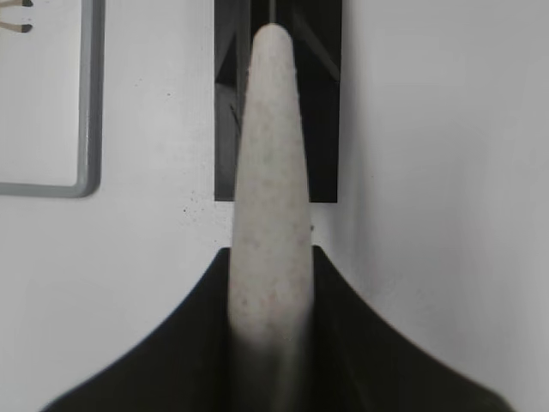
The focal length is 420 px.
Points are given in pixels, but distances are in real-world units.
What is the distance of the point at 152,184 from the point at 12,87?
0.343 feet

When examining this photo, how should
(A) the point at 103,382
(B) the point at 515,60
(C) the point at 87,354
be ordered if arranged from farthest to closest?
(C) the point at 87,354, (B) the point at 515,60, (A) the point at 103,382

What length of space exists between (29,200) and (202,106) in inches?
5.04

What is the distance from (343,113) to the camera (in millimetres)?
268

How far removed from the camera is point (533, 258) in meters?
0.271

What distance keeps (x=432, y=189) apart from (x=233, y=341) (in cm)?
21.7

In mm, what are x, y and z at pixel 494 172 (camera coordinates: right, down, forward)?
(137, -11, 267)

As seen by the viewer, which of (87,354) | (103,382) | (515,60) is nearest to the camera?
(103,382)

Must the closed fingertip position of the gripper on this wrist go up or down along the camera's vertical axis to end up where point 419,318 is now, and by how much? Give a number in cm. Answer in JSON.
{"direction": "down", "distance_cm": 5.9}

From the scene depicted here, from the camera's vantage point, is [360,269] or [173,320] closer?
[173,320]

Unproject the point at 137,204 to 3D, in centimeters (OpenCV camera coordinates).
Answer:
(-9.0, 1.0, 27.5)

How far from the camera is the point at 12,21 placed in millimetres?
263

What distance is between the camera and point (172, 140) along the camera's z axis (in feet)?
0.891

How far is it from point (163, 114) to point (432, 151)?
17.3 centimetres

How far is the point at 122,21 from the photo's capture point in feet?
0.878

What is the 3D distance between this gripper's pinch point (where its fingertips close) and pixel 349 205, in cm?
15.9

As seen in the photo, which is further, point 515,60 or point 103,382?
point 515,60

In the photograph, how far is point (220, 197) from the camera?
0.271 meters

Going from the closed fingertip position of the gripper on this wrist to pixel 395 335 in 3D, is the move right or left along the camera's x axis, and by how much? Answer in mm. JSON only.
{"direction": "right", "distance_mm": 23}

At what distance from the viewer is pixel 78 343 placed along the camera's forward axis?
283mm

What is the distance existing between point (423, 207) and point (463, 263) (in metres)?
0.045

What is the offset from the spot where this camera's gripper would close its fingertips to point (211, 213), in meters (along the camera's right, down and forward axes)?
(-0.041, -0.010, 0.153)

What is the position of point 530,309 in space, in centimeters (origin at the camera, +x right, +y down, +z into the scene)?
(16.4, 7.7, 27.4)

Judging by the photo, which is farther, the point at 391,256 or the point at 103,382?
the point at 391,256

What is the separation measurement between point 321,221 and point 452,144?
96mm

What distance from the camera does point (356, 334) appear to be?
0.076 meters

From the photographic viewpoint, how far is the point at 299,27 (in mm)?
154
